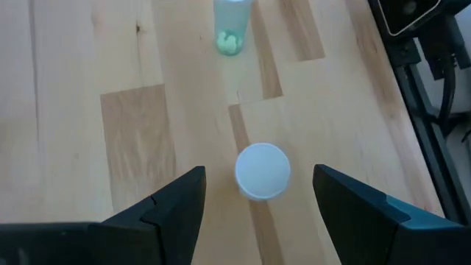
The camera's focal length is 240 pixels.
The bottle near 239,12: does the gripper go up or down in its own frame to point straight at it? Up
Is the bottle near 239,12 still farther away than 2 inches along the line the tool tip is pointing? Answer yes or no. Yes
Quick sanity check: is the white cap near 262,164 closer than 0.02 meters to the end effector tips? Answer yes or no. Yes
